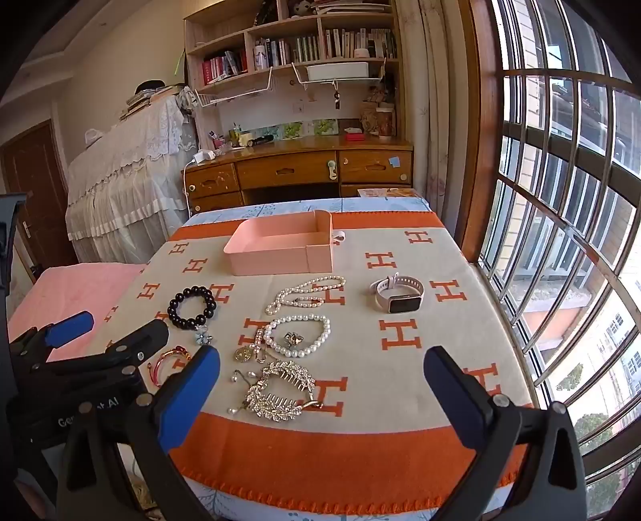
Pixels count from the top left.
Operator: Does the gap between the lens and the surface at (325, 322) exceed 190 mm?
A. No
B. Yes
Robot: B. Yes
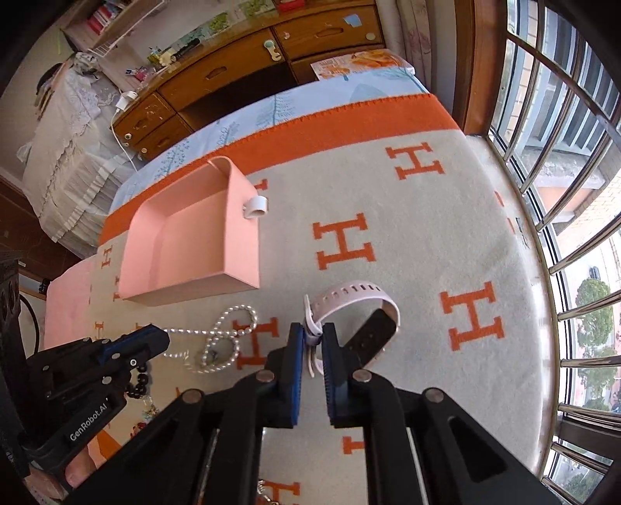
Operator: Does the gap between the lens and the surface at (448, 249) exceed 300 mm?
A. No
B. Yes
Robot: A. No
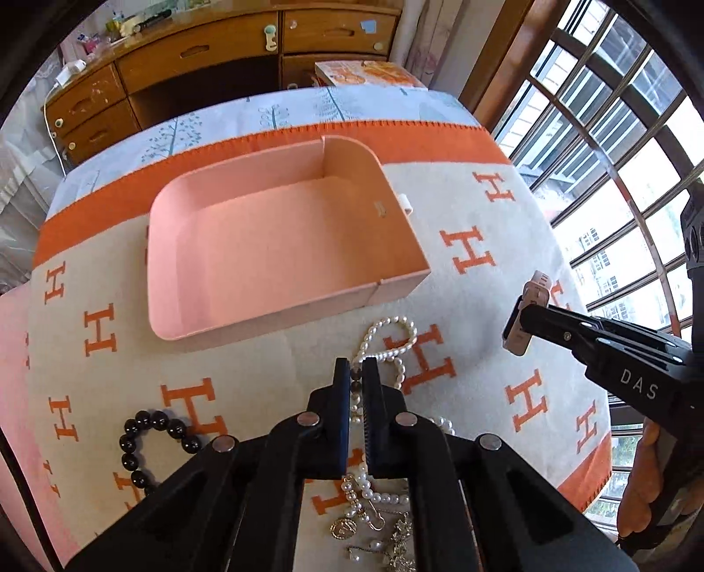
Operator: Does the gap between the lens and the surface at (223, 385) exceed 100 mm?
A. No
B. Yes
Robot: B. Yes
